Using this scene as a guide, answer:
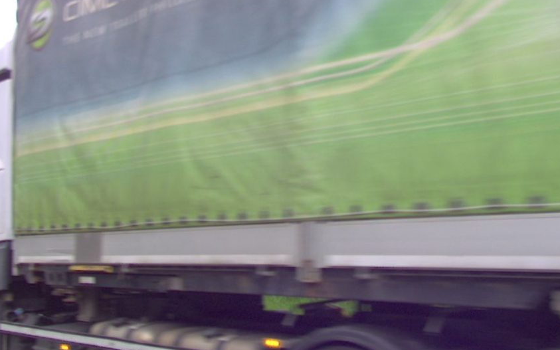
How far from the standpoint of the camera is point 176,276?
4.55 meters

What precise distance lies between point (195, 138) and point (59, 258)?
6.44 ft

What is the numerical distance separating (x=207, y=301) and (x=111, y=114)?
5.23 ft

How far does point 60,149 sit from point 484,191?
3.84m

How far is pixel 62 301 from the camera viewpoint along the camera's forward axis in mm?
5599

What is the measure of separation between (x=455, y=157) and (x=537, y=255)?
0.61 metres

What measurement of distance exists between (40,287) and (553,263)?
439 cm

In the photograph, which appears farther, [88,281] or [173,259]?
[88,281]

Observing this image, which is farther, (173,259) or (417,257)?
(173,259)

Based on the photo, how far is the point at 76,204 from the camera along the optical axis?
564cm

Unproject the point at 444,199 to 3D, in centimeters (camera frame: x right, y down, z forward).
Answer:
(78, 11, 308)

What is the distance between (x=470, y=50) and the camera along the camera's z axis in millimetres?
3069

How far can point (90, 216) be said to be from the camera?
5.12 meters

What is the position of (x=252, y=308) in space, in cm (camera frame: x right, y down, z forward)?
(-20, 94, 474)

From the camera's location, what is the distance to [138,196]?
15.5ft

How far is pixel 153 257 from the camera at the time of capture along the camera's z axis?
4598 millimetres

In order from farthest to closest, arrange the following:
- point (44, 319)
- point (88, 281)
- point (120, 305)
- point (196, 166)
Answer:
point (120, 305)
point (44, 319)
point (88, 281)
point (196, 166)

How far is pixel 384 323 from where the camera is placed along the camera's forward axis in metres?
5.33

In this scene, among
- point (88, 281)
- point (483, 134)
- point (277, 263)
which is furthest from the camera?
point (88, 281)

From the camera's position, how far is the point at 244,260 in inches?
155

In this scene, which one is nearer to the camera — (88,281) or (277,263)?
(277,263)

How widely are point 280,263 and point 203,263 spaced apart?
0.62 meters

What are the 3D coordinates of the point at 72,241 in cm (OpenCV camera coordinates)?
(-172, 54, 557)
